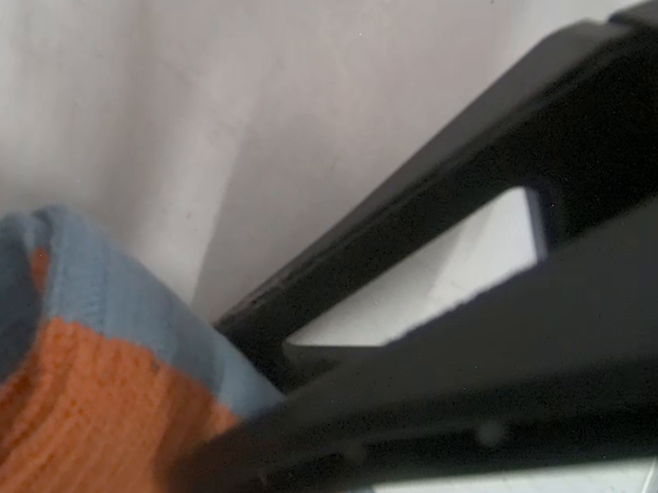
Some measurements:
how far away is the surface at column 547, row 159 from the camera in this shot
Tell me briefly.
8.8cm.
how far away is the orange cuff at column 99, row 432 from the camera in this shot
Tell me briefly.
6.6cm.
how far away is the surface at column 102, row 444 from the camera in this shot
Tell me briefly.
6.7cm.
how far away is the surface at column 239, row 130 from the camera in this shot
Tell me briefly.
11.0cm.
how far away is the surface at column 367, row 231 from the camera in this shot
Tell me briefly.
9.0cm.
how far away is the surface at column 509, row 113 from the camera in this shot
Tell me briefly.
8.6cm.
